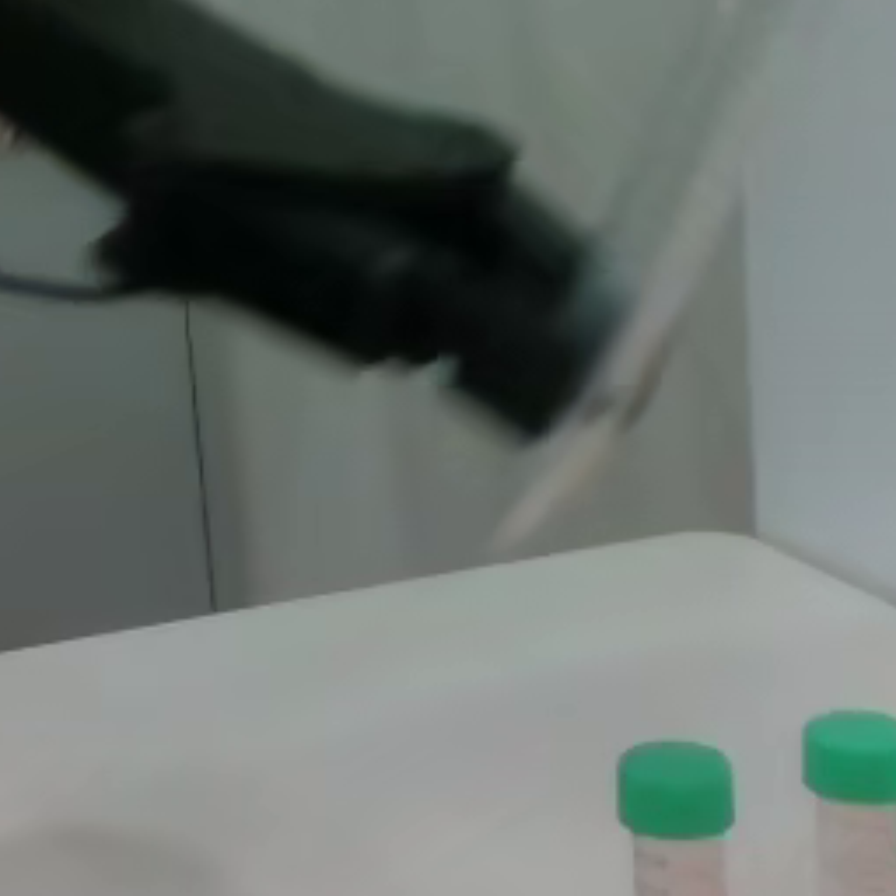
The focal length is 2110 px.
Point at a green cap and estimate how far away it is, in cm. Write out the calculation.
Location: (680, 796)
Edges: (621, 791), (733, 791)
Size in the image = 733 - 621 = 112 px
Real size ≈ 2.1 cm
Distance = focal length · real size / size in the image = 2110 · 2.1 / 112 = 39.6 cm
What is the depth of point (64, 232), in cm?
225.9
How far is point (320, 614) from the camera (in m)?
0.90
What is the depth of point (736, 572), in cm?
92.5
